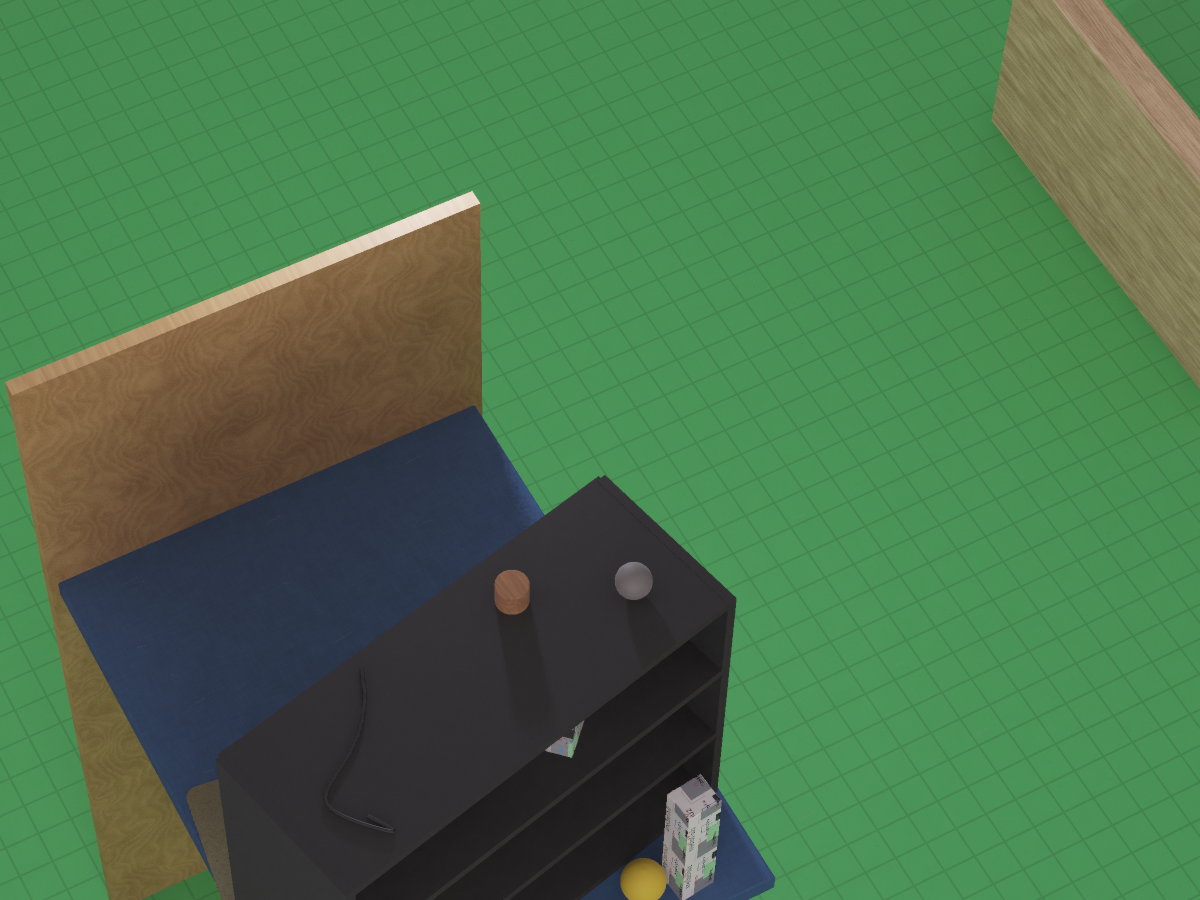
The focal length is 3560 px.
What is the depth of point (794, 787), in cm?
504.9
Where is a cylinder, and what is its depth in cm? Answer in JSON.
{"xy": [512, 592], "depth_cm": 369.5}
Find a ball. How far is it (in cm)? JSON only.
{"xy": [643, 880], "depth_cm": 396.0}
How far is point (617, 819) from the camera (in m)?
4.043
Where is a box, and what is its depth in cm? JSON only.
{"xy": [691, 837], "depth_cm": 388.2}
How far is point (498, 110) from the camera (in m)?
5.740
